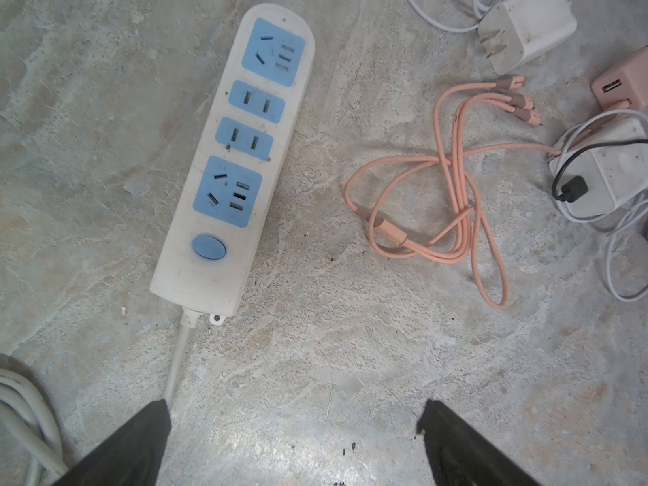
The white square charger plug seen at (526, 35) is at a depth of 24 cm.
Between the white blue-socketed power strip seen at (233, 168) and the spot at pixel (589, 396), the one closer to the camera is the white blue-socketed power strip seen at (233, 168).
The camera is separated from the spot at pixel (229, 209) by 16 cm.
